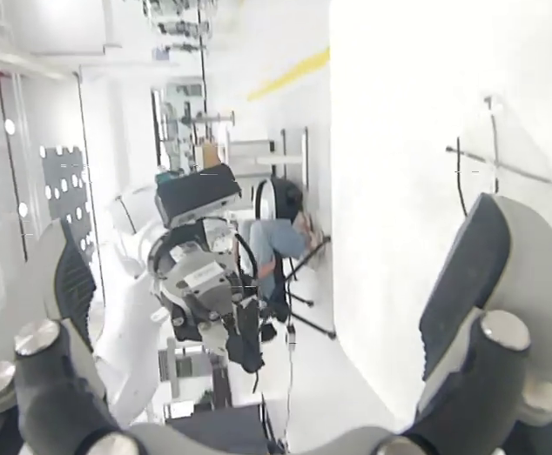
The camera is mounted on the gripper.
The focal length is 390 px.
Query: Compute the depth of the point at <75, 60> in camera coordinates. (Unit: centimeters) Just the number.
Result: 599.1
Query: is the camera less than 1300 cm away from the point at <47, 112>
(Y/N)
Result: Y
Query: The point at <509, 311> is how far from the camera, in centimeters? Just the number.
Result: 8.1
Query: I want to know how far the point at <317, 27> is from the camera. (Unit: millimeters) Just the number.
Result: 2502
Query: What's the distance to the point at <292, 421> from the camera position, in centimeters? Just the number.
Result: 418.1
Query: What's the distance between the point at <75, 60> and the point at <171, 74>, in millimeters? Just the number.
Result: 1544
